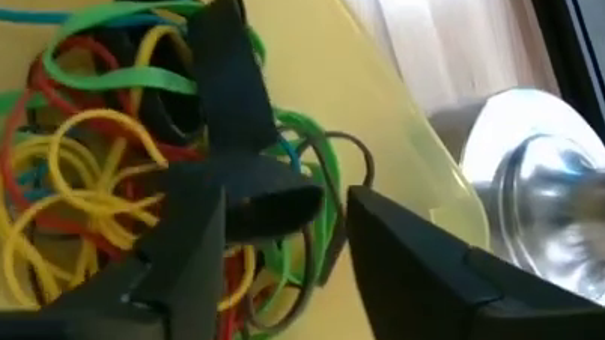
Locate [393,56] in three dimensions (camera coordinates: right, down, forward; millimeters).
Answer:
(46, -58, 252)

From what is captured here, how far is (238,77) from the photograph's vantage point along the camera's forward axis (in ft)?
0.482

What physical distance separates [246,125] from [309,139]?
0.034 m

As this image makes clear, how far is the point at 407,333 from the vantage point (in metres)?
0.084

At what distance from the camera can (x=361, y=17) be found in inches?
9.62

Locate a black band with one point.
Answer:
(221,71)

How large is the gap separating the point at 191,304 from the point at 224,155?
7.8 centimetres

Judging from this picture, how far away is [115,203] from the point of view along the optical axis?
0.133 meters

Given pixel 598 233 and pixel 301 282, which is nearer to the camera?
pixel 301 282

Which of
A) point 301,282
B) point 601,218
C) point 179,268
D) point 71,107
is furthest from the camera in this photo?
point 601,218

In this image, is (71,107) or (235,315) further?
(235,315)

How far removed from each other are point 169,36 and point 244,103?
0.033 metres

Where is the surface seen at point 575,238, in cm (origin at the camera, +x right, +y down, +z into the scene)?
(11.1, 2.7, 21.5)

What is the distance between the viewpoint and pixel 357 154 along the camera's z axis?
185mm

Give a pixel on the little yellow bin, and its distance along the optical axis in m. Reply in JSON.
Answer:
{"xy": [343, 26], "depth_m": 0.155}

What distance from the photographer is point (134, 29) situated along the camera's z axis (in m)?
0.146

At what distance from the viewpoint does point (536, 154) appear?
0.231 meters

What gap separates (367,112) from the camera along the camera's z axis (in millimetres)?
171

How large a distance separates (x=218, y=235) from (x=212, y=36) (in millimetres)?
82
